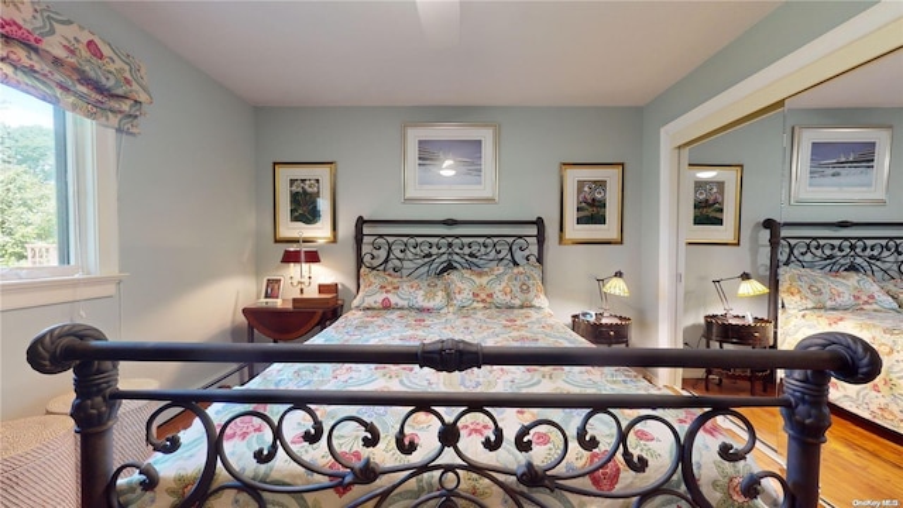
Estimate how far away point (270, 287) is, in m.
3.08
